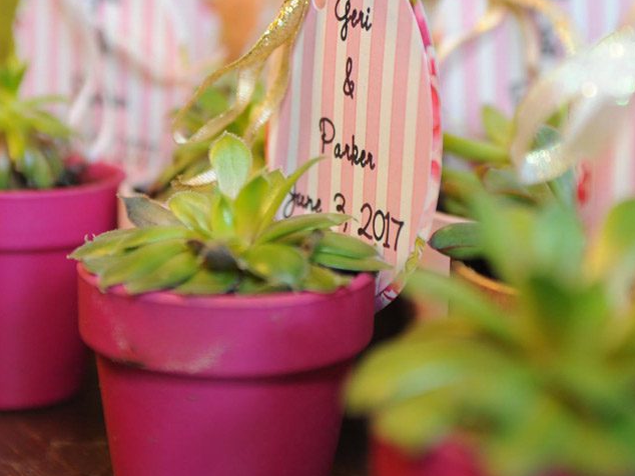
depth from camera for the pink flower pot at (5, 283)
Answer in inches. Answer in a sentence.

The depth of the pink flower pot at (5, 283) is 15.4 inches.

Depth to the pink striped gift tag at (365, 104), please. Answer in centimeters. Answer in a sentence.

The pink striped gift tag at (365, 104) appears at a camera distance of 35.0 centimeters.

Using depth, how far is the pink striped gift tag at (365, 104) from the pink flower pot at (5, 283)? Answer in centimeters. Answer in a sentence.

Taking depth into account, the pink striped gift tag at (365, 104) and the pink flower pot at (5, 283) are 9.4 centimeters apart.

